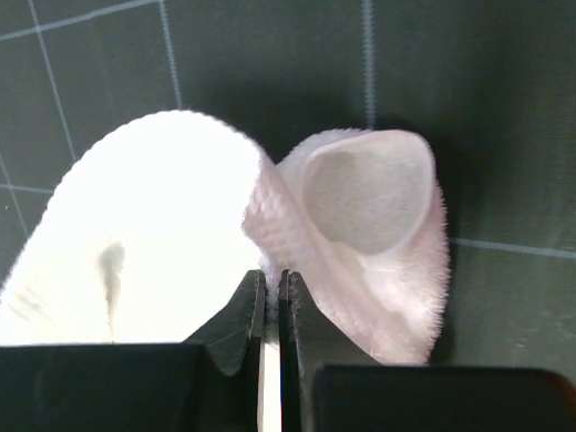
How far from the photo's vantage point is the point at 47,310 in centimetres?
23.1

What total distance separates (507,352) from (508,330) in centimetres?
1.1

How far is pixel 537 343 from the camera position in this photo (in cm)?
17.1

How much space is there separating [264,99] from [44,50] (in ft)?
0.54

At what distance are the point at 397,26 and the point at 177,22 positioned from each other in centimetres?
10.8

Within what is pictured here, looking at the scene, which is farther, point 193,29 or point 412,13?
point 193,29

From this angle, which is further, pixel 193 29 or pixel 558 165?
pixel 193 29

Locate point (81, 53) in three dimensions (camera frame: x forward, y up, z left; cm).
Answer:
(25.2, 9.5, 12.1)

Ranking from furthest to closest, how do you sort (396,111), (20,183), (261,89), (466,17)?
(20,183), (261,89), (396,111), (466,17)

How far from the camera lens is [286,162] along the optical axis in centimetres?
19.1

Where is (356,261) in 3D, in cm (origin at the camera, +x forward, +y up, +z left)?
(18.7, -2.0, -2.9)

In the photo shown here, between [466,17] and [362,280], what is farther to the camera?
[362,280]

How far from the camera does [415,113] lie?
0.543ft

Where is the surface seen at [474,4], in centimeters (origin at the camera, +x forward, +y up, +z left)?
(14.4, 6.9, -6.1)

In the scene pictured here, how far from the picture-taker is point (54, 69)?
270 mm

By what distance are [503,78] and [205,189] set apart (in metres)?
0.12

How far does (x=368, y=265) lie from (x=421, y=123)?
0.202ft

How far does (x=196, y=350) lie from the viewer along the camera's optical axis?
0.04m

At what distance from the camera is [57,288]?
9.02 inches

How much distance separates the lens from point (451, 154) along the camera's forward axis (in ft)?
0.54

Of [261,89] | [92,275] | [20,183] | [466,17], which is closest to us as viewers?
[466,17]

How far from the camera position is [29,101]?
0.30 meters

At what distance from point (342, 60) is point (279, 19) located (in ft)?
0.11
